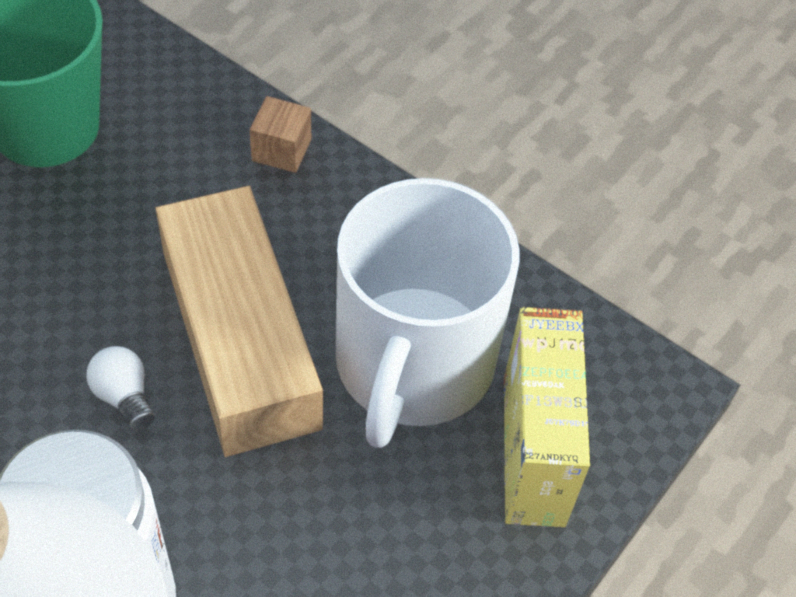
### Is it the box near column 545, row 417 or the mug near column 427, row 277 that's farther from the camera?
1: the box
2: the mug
2

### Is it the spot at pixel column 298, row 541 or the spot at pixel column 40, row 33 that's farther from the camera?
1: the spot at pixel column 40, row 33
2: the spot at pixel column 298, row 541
1

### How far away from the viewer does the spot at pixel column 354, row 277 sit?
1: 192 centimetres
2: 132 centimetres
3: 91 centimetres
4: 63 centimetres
4

